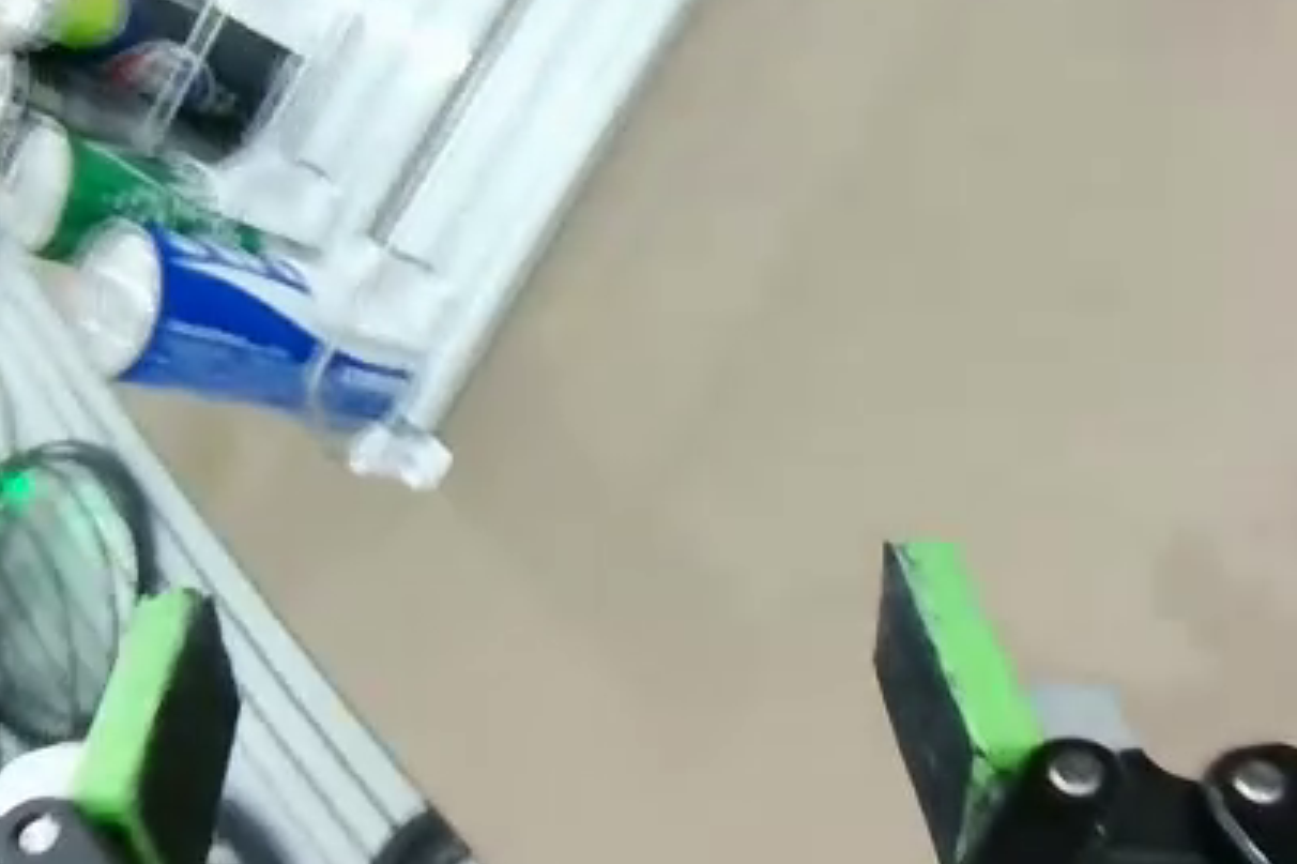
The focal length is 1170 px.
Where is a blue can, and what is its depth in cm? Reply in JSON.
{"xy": [197, 316], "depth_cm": 35.9}
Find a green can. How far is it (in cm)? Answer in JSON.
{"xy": [69, 181], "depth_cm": 38.9}
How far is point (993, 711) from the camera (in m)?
0.11
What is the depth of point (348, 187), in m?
0.50
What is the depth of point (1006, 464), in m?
0.34
